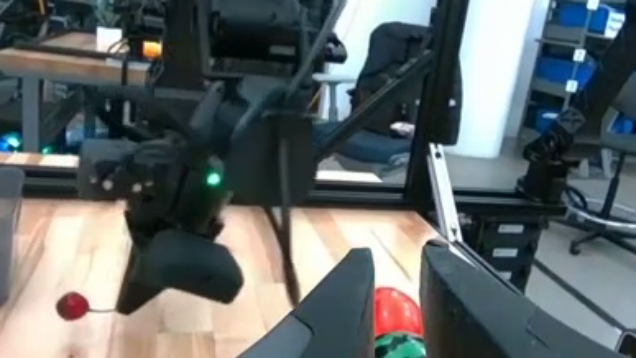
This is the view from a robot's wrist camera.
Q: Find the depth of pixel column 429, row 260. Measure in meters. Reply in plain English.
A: Looking through the camera, pixel column 429, row 260 is about 0.097 meters away.
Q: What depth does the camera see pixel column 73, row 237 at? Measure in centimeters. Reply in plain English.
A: From the lens, pixel column 73, row 237 is about 57.2 centimeters away.
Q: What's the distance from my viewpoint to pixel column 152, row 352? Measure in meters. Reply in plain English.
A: The distance from the camera to pixel column 152, row 352 is 0.410 meters.
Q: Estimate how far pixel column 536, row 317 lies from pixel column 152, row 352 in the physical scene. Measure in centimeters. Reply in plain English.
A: Measured point to point, pixel column 152, row 352 and pixel column 536, row 317 are 39.0 centimeters apart.
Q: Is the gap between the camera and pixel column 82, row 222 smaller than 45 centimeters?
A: nope
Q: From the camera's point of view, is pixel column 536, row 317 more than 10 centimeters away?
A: nope
